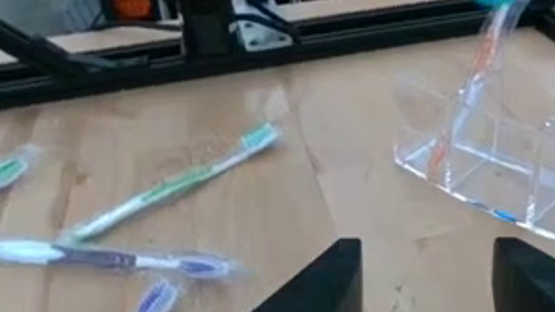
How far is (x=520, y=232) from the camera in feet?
1.275

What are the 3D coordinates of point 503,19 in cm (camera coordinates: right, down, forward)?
(15.4, -9.3, 39.6)

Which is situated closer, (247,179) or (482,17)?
(247,179)

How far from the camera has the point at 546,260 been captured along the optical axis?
0.090 m

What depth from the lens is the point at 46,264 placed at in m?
0.428

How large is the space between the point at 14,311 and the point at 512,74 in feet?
1.532

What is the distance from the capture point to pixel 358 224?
0.419 metres

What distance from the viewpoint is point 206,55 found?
0.641 m

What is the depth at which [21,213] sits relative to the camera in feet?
1.583

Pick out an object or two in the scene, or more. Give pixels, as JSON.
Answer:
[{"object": "pink-orange toothbrush", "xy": [486, 53]}, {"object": "clear organizer", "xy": [535, 164]}]

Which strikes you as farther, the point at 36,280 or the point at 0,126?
the point at 0,126

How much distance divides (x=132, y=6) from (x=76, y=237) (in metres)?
2.395

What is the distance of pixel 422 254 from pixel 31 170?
0.332m

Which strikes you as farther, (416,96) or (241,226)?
(416,96)

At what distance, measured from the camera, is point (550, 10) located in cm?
65.8

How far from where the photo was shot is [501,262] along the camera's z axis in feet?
0.313

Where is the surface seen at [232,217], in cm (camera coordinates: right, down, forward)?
(-3.0, 4.4, 44.6)

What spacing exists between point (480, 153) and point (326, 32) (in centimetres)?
27.5
